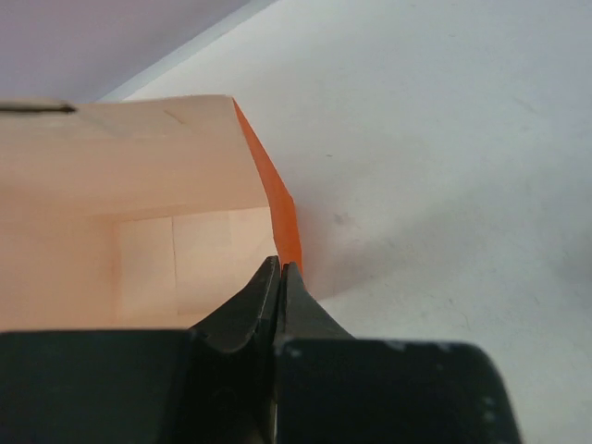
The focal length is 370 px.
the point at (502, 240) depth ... 35.8 centimetres
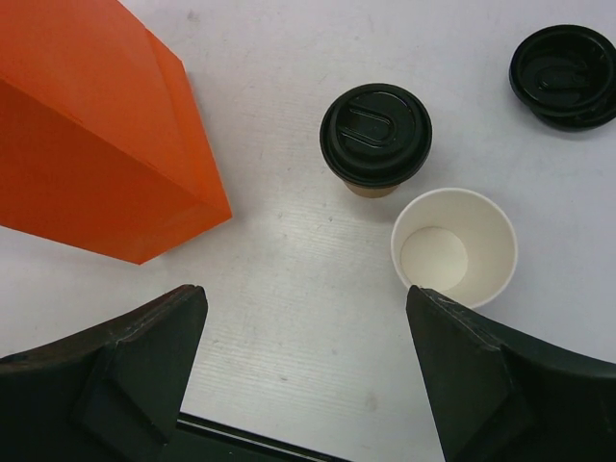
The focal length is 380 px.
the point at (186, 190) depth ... 30.2 centimetres
